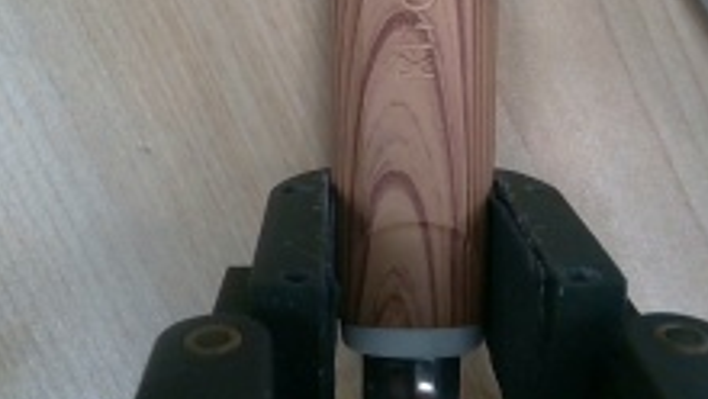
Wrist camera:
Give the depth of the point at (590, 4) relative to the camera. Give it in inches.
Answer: 4.2 in.
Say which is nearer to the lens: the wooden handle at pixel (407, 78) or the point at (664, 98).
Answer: The wooden handle at pixel (407, 78).
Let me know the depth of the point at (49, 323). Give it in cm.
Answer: 11.1 cm.
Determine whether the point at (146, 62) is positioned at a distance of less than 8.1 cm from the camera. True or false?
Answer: False.
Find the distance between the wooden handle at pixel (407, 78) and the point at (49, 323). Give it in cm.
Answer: 7.0 cm.
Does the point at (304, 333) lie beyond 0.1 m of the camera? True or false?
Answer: False.
